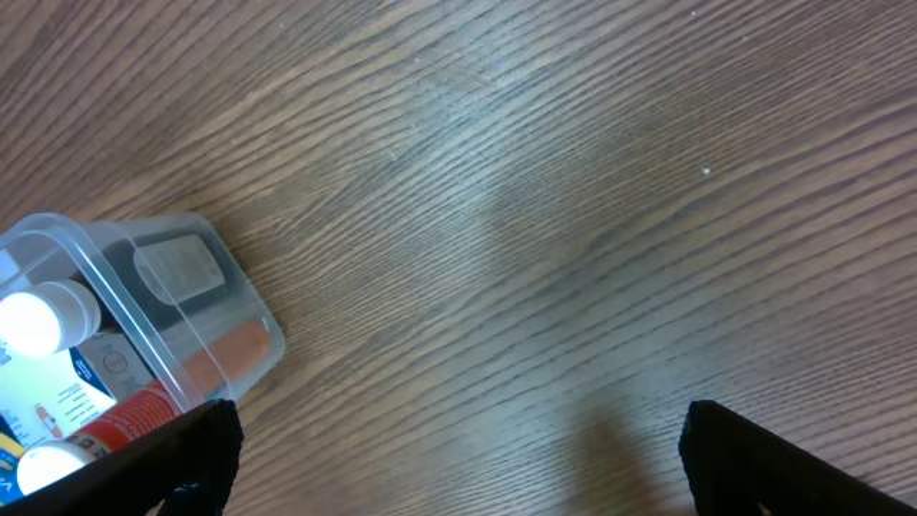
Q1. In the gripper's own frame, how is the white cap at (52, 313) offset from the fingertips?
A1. Left: 16.9 centimeters, then down: 3.1 centimeters, then forward: 9.2 centimeters.

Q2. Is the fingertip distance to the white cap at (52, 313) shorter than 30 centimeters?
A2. Yep.

